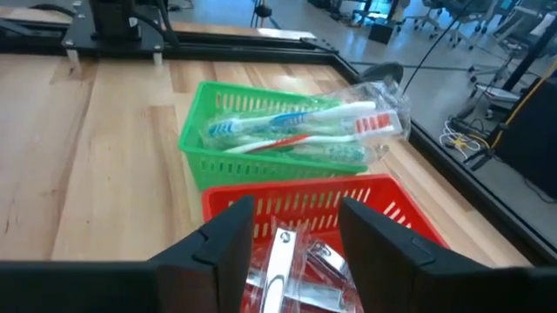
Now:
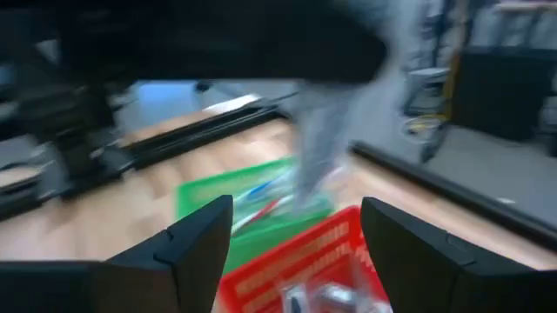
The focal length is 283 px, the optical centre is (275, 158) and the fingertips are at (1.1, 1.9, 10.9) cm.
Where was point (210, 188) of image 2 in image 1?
[234, 98]
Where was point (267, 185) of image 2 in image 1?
[297, 117]
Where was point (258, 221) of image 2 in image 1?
[273, 149]
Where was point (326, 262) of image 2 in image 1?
[328, 222]
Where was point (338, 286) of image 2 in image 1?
[329, 251]
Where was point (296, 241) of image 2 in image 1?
[308, 185]
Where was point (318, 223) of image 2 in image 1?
[340, 176]
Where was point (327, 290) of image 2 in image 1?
[317, 251]
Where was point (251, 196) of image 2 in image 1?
[276, 122]
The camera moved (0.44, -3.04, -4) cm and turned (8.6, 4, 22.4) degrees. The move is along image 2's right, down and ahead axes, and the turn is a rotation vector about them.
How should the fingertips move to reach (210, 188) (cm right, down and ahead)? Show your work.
In image 1: (234, 98)
Lens distortion: small
Corrected for the turn = (234, 98) rotated by (-8.6, -4, -22.4) degrees = (203, 164)
Disparity in y = 164 - 188 = -24 px
Pixels from centre = 164 - 158 = 6 px
Depth = (focal length * move down - pixels from centre * move ahead) / disparity = (283 * (-3.04) - 6 * (-4)) / (-24) = (-860.32 - (-24)) / (-24) = -836.32 / (-24) = 34.8 cm
Right of the camera = (x - centre x) * depth / focal length = (210 - 275) * 34.8 / 283 = -8.0 cm
Down from the camera = (y - centre y) * depth / focal length = (188 - 158) * 34.8 / 283 = 3.7 cm
Offset = (right, down, depth) - fingertips = (-8.0, 3.7, 34.8) - (1.1, 1.9, 10.9) = (-9.1, 1.8, 23.9) cm
Would the fingertips close on that exact spot? no
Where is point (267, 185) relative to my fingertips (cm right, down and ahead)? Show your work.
In image 1: (297, 117)
Lens distortion: small
Corrected for the turn = (297, 117) rotated by (-8.6, -4, -22.4) degrees = (269, 157)
Disparity in y = 157 - 185 = -28 px
Pixels from centre = 157 - 158 = -1 px
Depth = (focal length * move down - pixels from centre * move ahead) / disparity = (283 * (-3.04) - (-1) * (-4)) / (-28) = (-860.32 - 4) / (-28) = -864.32 / (-28) = 30.9 cm
Right of the camera = (x - centre x) * depth / focal length = (267 - 275) * 30.9 / 283 = -0.9 cm
Down from the camera = (y - centre y) * depth / focal length = (185 - 158) * 30.9 / 283 = 2.9 cm
Offset = (right, down, depth) - fingertips = (-0.9, 2.9, 30.9) - (1.1, 1.9, 10.9) = (-2.0, 1.0, 20.0) cm
Would the fingertips close on that exact spot? no
